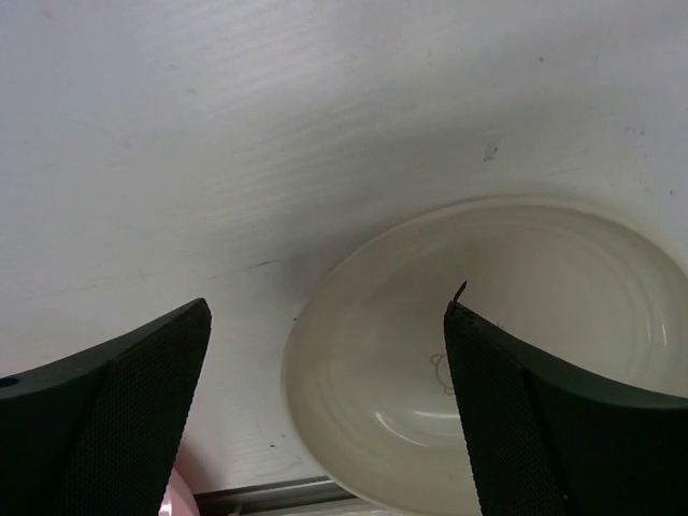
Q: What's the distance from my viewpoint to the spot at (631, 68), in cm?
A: 16 cm
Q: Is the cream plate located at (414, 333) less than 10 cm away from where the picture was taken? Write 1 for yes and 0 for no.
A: 0
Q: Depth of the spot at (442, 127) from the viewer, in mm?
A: 169 mm
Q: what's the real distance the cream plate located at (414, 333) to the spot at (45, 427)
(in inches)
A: 7 in
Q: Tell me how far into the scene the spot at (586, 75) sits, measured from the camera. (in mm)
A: 159 mm
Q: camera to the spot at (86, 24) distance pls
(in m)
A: 0.16 m
